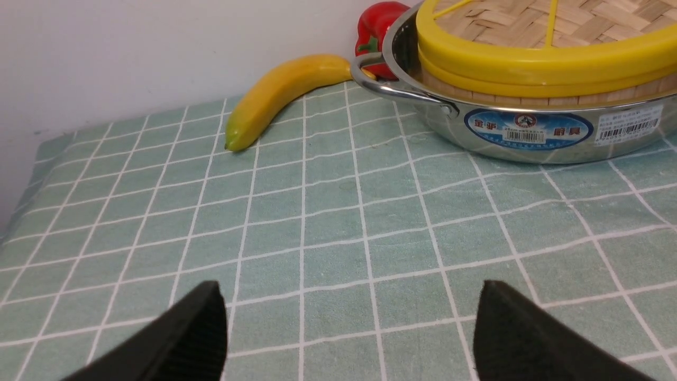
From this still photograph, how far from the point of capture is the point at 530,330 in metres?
0.090

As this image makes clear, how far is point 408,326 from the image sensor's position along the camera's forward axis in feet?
0.900

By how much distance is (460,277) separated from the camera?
29.4cm

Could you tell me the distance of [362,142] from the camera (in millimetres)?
429

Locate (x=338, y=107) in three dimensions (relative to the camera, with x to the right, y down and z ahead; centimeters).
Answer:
(-0.3, -9.1, 48.6)

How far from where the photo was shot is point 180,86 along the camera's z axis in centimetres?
55.2

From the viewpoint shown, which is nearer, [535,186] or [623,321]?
[623,321]

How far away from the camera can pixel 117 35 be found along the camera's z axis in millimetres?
509

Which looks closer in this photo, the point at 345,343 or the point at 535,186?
the point at 345,343

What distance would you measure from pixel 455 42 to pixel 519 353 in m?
0.284

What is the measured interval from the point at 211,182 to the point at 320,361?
21.8 cm

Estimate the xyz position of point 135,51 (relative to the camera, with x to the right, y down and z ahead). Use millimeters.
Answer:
(-224, -158, 523)

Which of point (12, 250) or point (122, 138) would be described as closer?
point (12, 250)

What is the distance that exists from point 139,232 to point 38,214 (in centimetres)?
12.7

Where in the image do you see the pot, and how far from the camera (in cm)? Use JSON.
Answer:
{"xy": [529, 132], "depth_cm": 32.1}

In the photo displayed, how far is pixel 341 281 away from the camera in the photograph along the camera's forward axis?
0.310 m

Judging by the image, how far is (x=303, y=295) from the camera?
0.307 m

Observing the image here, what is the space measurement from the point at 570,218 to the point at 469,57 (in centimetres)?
12.5
